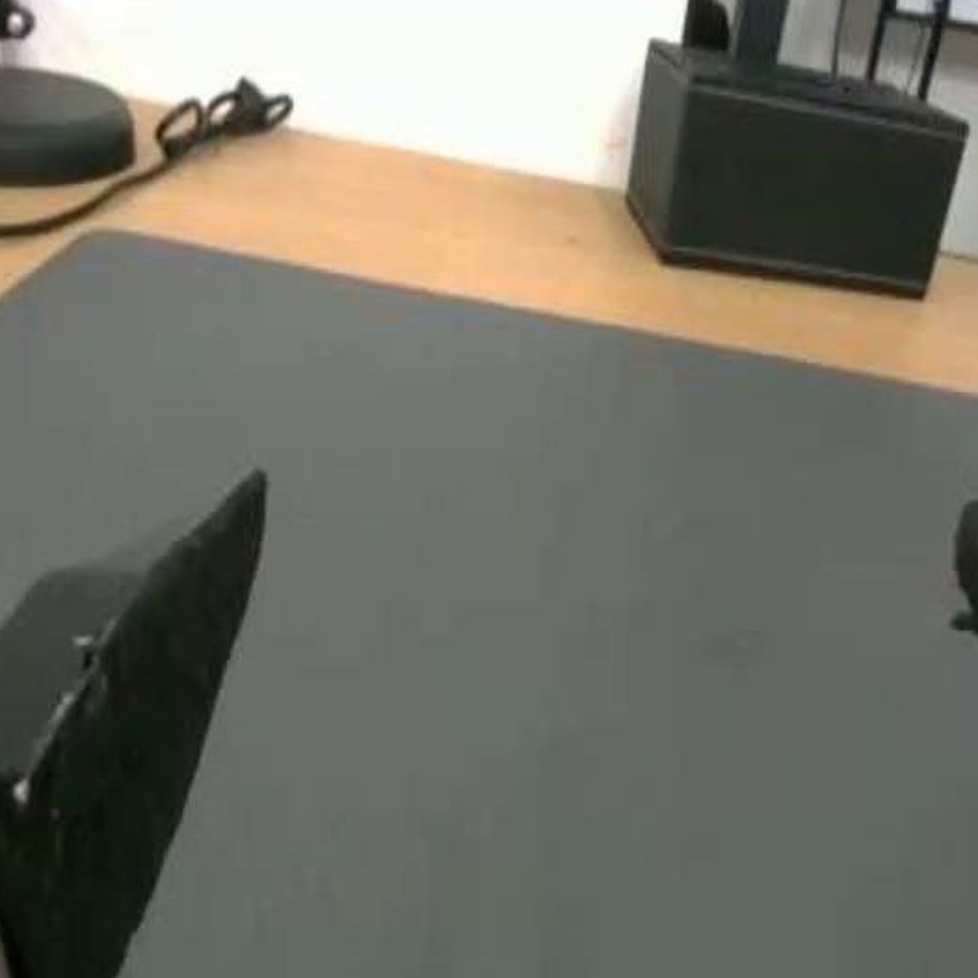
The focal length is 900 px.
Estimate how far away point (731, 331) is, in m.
0.54
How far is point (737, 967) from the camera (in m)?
0.22
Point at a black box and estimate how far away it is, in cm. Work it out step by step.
Pixel: (772, 170)
Edges: (635, 145), (947, 204)
Size in the image = sqrt((947 - 635)**2 + (204 - 145)**2) = 318 px
Physical size ~ 22.0 cm
Distance = focal length * physical size / size in the image = 900 * 22.0 / 318 = 62.3 cm
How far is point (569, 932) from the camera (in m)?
0.22
